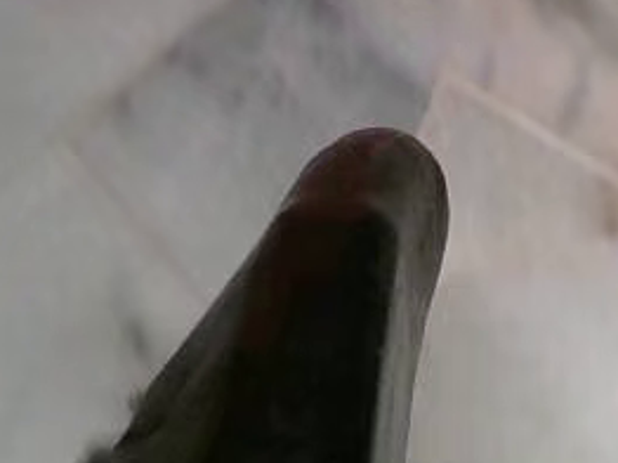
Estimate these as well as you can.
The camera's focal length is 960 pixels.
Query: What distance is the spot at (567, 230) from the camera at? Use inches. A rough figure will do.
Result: ~26 in.
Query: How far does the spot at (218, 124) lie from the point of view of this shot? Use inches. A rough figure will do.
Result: ~27 in.
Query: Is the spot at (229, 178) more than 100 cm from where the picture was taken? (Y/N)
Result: N.
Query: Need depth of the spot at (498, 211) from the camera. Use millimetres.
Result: ~673 mm.
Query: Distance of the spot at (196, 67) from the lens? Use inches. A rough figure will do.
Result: ~27 in.
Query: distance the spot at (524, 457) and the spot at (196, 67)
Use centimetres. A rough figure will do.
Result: ~35 cm.
